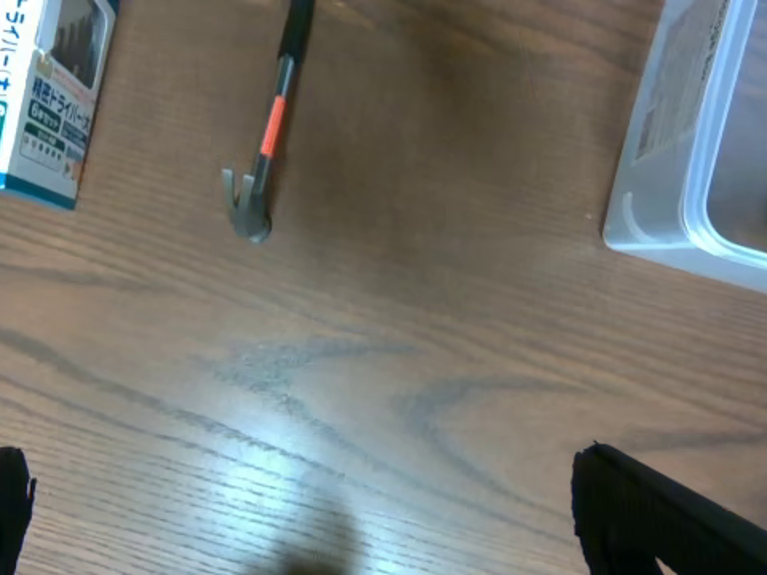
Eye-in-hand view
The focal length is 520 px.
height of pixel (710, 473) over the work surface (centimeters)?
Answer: 0.0 centimeters
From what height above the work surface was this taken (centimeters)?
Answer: 30.6 centimeters
